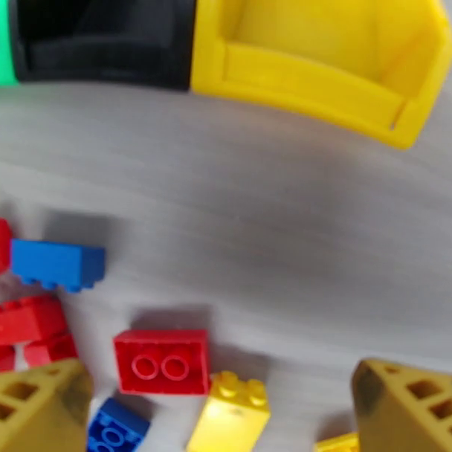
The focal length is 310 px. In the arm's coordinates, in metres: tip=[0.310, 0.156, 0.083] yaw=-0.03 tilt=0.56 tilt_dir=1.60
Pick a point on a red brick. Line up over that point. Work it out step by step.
Red brick: at (160, 362)
Going straight down, the gripper lands at: (235, 330)
Error right in the picture ≈ -0.038 m
Error up in the picture ≈ -0.013 m
Picture right, in the arm's axes = (cos(yaw), sin(yaw)) = (cos(-0.03), sin(-0.03)) = (1.000, -0.030)
Picture up, in the arm's axes = (-sin(yaw), cos(yaw)) = (0.030, 1.000)
Move = error right × picture right + error up × picture up = -0.038 × (1.000, -0.030) + (-0.013) × (0.030, 1.000) = (-0.038, -0.012) m
Target = tip + move = (0.310, 0.156) + (-0.038, -0.012) = (0.272, 0.144) m
Length of the move = √((-0.038)² + (-0.012)²) = 0.040 m
Lined up before moving (within 0.02 m)? 0.040 ≥ 0.02, so no
